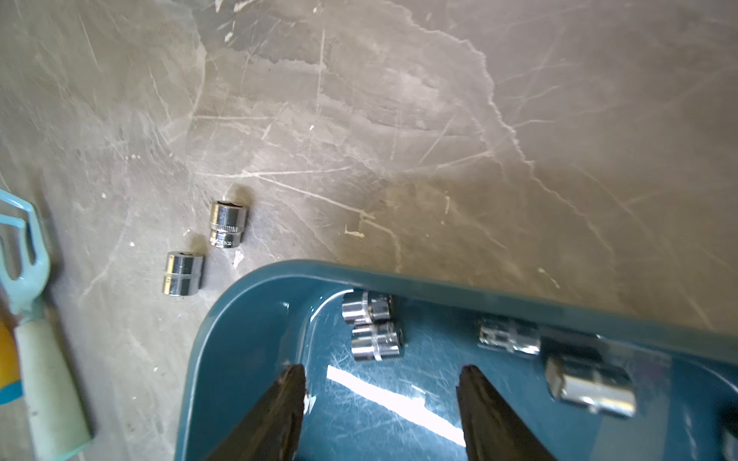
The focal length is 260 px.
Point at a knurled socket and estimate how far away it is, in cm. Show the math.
Pixel: (228, 223)
Edges: (225, 248), (230, 202)
Apparent span = √((230 − 225)² + (248 − 202)²) = 46 px
Actual span ≈ 2.7 cm
Distance = focal length × actual span / apparent span = 260 × 2.7 / 46 = 15.3 cm
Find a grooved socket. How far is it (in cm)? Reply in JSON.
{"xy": [183, 273], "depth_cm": 16.9}
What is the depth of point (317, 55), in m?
0.17
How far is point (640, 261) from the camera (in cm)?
12.1
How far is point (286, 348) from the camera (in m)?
0.15
